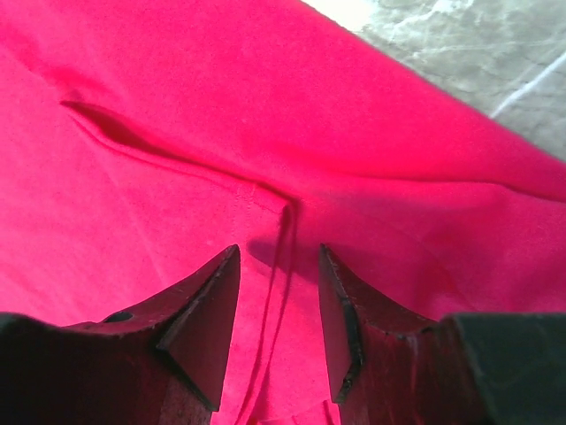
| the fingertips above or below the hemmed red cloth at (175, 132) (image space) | Below. |
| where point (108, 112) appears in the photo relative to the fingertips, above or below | Above. |
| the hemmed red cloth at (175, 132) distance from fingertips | 3 inches. |
